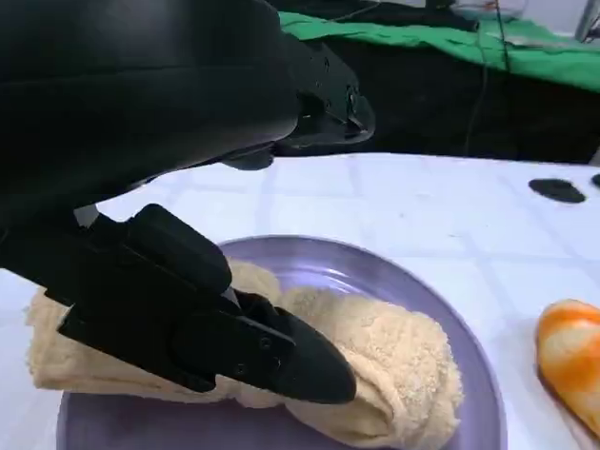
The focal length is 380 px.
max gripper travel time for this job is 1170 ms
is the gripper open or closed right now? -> at least partly open
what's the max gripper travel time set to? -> 1170 ms
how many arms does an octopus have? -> eight
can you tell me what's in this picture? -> black robot gripper fingers are over a cream fluffy cloth on a purple plate, with an orange and white object off to the right.
What distance separates the towel seen at (x=375, y=362) from the camera? -> Around 13.7 centimeters
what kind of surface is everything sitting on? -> a white surface with faint grid lines
